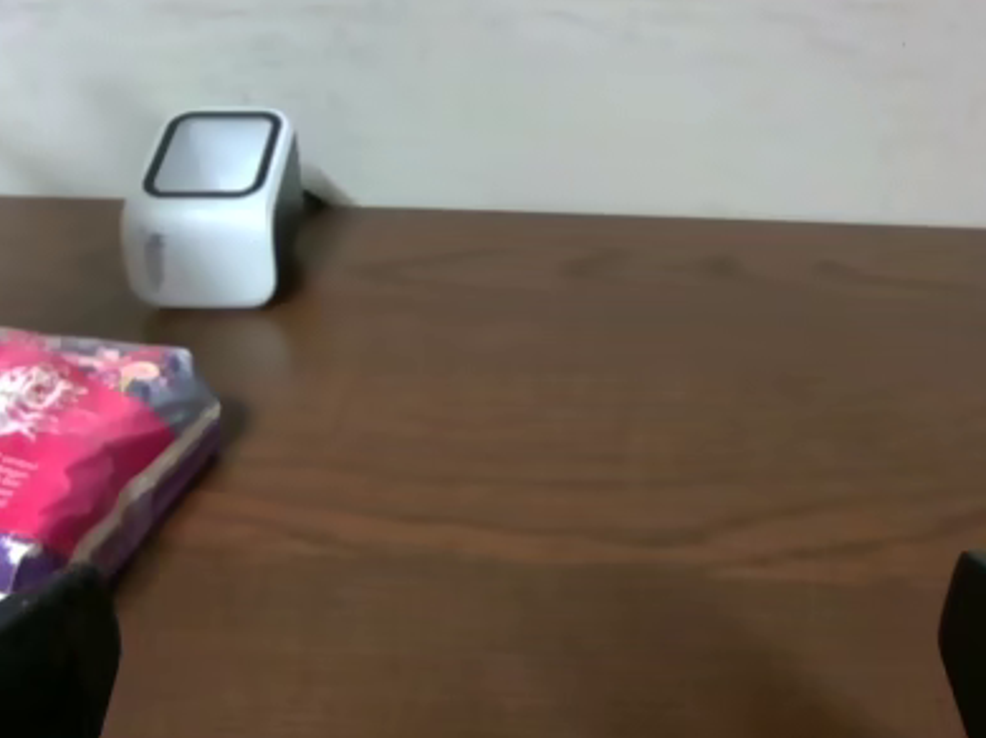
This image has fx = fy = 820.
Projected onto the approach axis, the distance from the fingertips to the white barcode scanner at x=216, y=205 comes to 37cm.
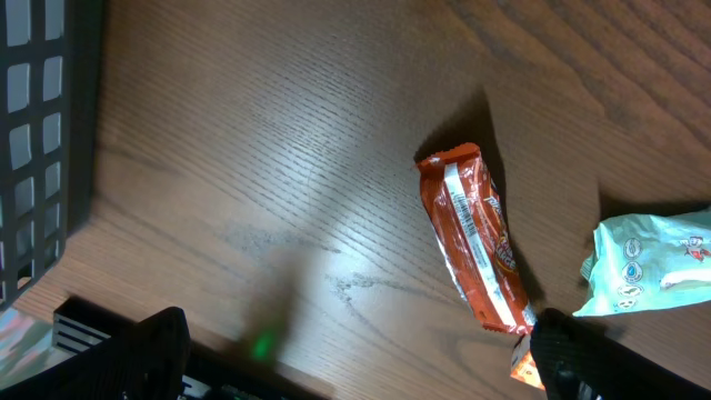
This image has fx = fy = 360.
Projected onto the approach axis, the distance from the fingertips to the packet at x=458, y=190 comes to 14cm.
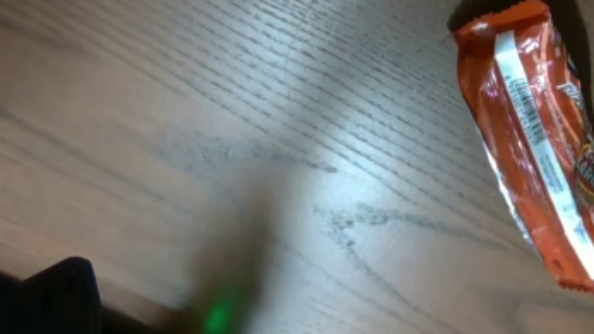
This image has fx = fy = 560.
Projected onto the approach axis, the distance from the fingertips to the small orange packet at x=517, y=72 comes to 14cm.
